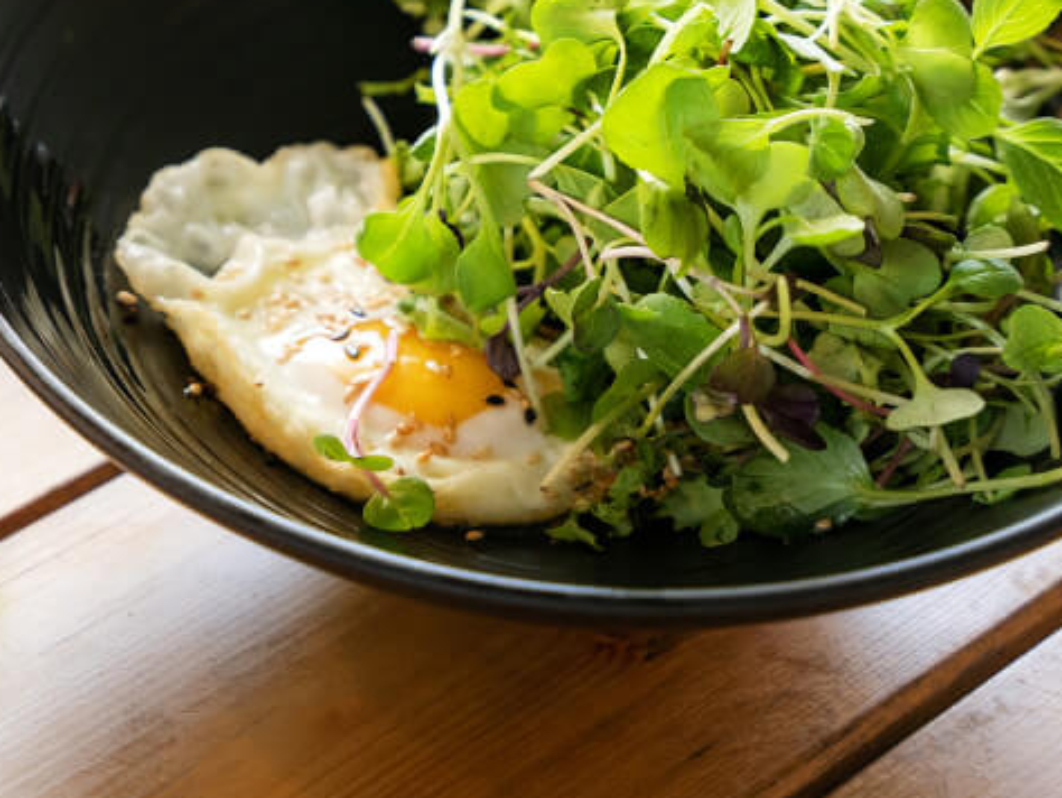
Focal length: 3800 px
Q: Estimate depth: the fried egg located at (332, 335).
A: roughly 0.571 m
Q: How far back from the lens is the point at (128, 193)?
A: roughly 0.610 m
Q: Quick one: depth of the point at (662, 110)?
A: roughly 0.530 m
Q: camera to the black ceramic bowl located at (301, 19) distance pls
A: roughly 0.638 m
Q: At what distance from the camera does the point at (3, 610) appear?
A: roughly 0.566 m
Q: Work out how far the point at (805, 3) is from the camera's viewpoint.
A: roughly 0.567 m
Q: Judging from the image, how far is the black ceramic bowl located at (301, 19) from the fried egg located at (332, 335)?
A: roughly 0.081 m
